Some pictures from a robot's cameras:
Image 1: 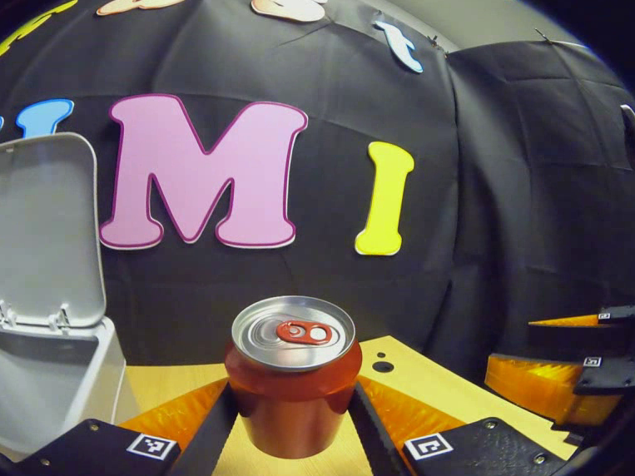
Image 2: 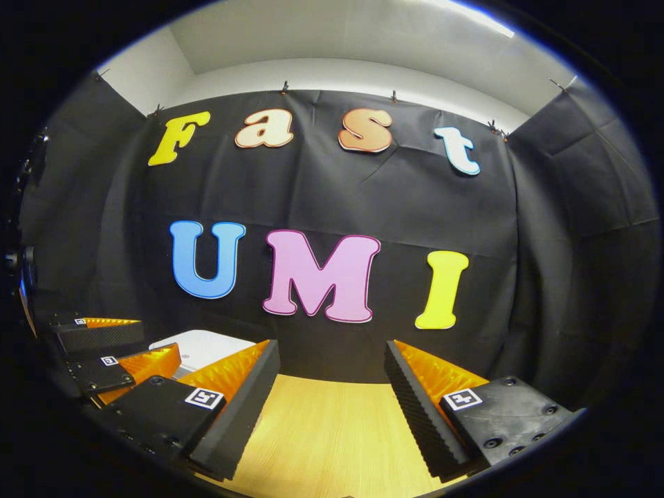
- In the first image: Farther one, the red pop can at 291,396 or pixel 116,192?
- The more distant is pixel 116,192.
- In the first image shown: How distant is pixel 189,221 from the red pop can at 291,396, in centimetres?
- Estimated: 40.6 cm.
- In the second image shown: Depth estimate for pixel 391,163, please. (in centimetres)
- That's 69.5 cm.
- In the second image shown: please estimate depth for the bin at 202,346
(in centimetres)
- Its depth is about 38.2 cm.
